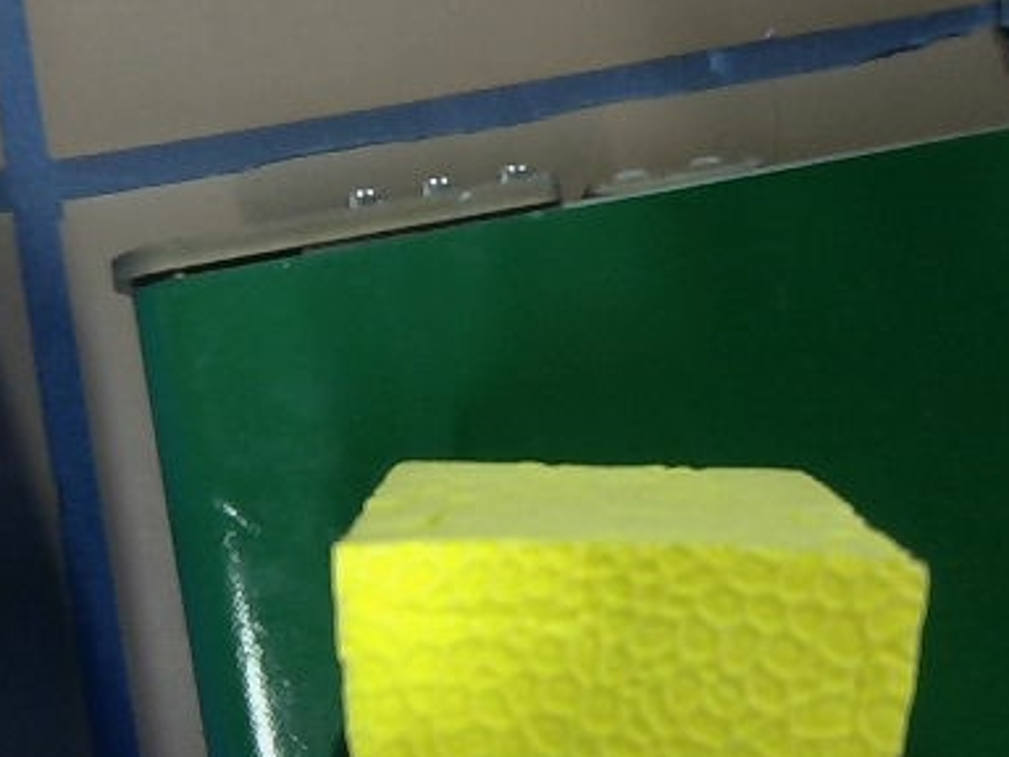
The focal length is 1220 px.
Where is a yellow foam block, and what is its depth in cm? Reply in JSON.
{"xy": [629, 679], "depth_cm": 12.8}
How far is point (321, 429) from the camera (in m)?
0.212
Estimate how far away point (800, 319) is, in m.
0.220
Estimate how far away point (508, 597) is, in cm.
12.7
